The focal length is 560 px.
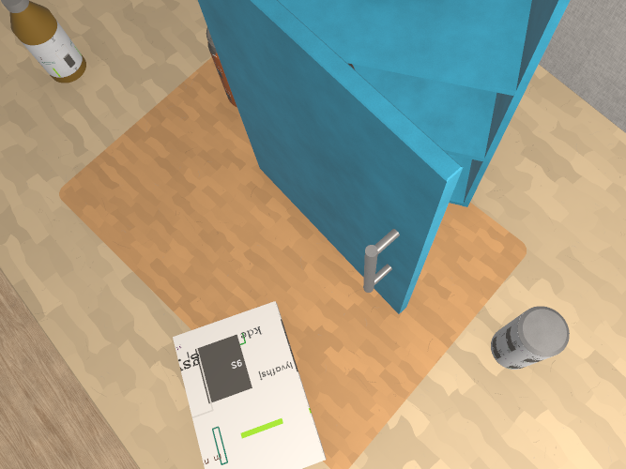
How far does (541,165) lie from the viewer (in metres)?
0.776

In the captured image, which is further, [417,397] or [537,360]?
[417,397]

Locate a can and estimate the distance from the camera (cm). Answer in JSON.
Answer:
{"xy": [530, 338], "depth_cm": 56.9}

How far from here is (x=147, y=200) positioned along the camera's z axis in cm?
79.9

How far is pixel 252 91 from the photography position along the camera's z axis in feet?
1.789

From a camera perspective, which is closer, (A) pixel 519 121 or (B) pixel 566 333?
(B) pixel 566 333

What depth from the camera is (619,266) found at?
28.34 inches

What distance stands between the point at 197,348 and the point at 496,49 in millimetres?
489

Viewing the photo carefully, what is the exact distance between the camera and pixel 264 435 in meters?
0.668

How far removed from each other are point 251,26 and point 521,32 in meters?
0.268

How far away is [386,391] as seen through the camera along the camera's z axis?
688 mm

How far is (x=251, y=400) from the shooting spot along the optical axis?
0.682m

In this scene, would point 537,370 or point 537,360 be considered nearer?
point 537,360

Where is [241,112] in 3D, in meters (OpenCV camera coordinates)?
(-0.083, -0.142, 0.647)

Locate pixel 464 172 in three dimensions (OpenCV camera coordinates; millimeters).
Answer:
(211, -87, 770)

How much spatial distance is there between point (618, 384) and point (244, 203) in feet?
1.760

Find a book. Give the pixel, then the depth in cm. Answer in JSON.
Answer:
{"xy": [247, 400], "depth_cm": 68.2}

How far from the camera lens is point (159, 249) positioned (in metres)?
0.773

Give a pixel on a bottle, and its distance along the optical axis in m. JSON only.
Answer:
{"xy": [43, 37], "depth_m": 0.788}

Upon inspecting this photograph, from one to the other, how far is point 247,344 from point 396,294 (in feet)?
0.659
